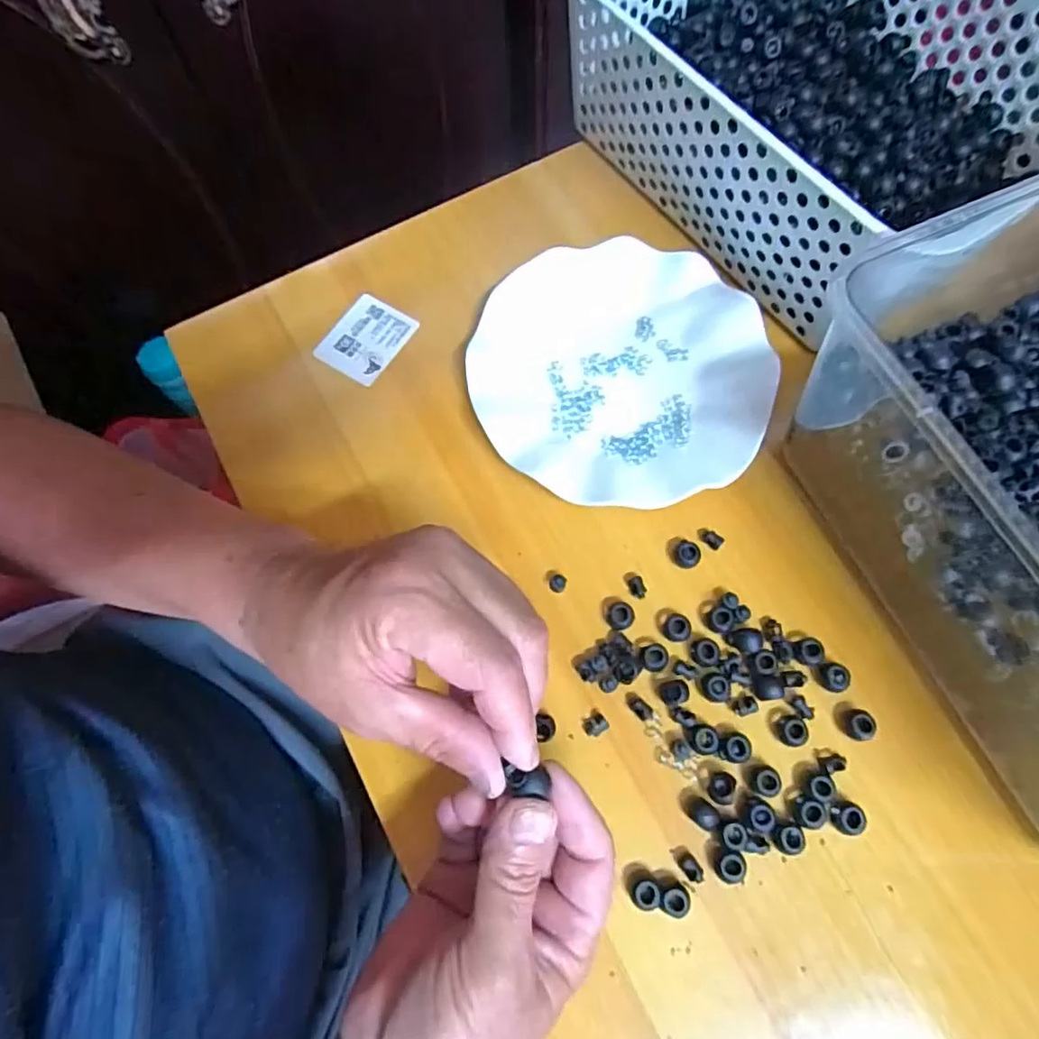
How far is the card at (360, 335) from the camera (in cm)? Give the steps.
Endpoints: (392, 306), (338, 372)
Physical size ≈ 5.8 cm
Apparent size = √((392 − 338)² + (372 − 306)²) = 85 px
Focal length ≈ 620 px
Distance from the camera = focal length × physical size ÷ apparent size = 620 × 5.8 ÷ 85 = 42.3 cm
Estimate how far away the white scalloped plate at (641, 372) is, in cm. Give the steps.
Endpoints: (464, 369), (780, 369)
Physical size ≈ 20.0 cm
Apparent size = 780 − 464 = 316 px
Distance from the camera = focal length × physical size ÷ apparent size = 620 × 20.0 ÷ 316 = 39.2 cm
